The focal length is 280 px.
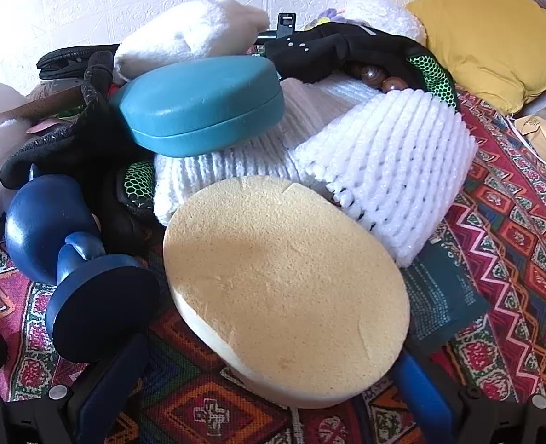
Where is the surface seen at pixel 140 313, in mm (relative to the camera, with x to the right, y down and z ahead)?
(-38, 26, 71)

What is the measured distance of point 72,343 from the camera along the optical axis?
2.17 inches

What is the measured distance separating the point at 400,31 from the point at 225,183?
551mm

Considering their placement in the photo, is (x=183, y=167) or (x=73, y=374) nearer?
(x=73, y=374)

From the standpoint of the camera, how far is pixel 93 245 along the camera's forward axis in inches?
2.60

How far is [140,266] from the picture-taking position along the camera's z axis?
0.065 metres

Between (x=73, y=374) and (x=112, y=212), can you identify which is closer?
(x=73, y=374)

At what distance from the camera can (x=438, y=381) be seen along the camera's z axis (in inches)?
2.30

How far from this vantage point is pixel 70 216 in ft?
0.232

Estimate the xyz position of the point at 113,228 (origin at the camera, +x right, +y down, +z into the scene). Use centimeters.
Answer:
(-5.7, 0.1, 8.9)

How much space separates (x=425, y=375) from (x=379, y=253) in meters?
0.038

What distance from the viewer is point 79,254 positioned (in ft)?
0.209

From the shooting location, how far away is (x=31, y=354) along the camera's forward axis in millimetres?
60

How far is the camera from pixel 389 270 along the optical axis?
7.5 centimetres

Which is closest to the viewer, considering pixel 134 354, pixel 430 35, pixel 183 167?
pixel 134 354

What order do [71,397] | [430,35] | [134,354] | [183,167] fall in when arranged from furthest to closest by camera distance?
[430,35], [183,167], [134,354], [71,397]

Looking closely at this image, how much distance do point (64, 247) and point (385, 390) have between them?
10.7 centimetres

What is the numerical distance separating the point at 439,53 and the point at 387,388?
0.644m

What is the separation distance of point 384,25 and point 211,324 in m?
0.586

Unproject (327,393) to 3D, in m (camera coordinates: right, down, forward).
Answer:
(0.013, 0.039, 0.056)

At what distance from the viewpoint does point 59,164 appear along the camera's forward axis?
3.40 inches

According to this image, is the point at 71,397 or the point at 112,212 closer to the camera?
the point at 71,397
